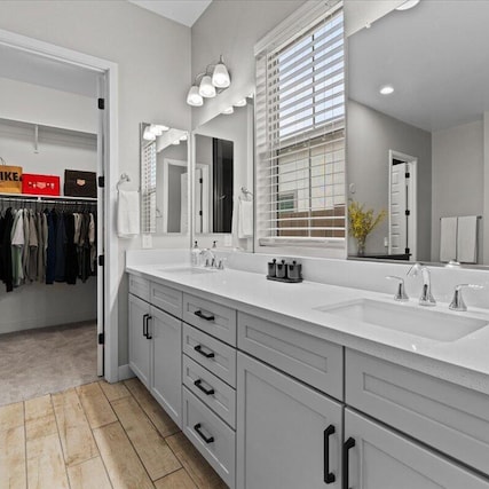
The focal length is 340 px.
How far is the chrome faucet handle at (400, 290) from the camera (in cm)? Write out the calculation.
Endpoints: (393, 275), (403, 301)
Physical span ≈ 10.5 cm
Span in pixels = √((403 - 393)² + (301 - 275)²) = 28 px
Distance = focal length × physical span / span in pixels = 340 × 10.5 / 28 = 127.5 cm
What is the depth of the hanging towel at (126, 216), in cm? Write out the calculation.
Endpoints: (128, 190), (128, 237)
Physical span ≈ 34.7 cm
Span in pixels = 237 - 190 = 47 px
Distance = focal length × physical span / span in pixels = 340 × 34.7 / 47 = 251.0 cm
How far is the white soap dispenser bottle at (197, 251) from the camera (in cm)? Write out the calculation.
Endpoints: (197, 240), (193, 266)
Physical span ≈ 20.2 cm
Span in pixels = √((197 - 193)² + (266 - 240)²) = 26 px
Distance = focal length × physical span / span in pixels = 340 × 20.2 / 26 = 264.2 cm
